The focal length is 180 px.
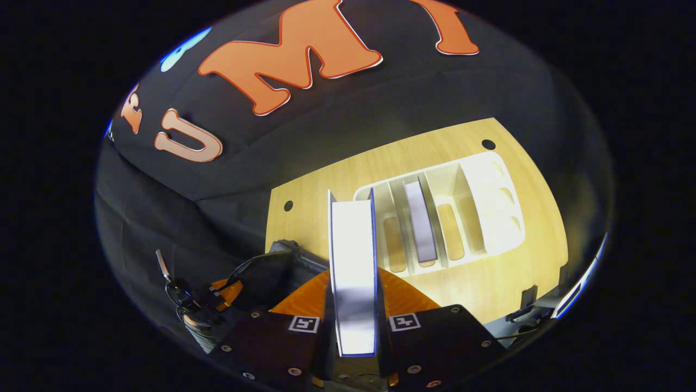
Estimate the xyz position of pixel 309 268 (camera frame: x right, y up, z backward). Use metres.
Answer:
(-0.137, -0.262, -0.540)

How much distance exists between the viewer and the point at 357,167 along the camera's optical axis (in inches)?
27.34

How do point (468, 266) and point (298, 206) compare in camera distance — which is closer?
point (468, 266)

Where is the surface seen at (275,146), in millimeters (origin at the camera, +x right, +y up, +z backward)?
(-268, 218, -559)

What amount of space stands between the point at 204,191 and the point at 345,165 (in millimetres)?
779

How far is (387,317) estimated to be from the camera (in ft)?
0.24

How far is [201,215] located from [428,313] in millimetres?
1170

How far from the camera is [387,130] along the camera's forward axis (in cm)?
56.9

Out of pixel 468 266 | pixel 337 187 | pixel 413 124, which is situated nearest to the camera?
pixel 468 266

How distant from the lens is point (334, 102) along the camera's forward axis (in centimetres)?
41.5

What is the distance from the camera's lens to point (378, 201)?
0.46 metres

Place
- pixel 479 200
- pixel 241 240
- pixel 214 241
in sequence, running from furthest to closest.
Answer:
1. pixel 241 240
2. pixel 214 241
3. pixel 479 200

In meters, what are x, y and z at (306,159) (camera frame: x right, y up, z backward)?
(-0.179, 0.189, -0.682)

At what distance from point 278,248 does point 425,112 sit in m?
0.78

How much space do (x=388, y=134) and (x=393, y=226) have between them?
37.8 centimetres

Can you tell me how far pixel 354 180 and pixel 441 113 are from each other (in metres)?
0.44

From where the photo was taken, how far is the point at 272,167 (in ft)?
2.23

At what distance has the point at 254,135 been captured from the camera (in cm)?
47.3

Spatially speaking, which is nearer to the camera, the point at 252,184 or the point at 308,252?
the point at 308,252

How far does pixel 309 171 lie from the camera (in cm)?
77.6

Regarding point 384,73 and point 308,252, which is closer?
point 384,73

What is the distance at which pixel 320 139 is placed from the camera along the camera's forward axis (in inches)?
22.47

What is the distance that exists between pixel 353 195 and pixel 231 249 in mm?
999
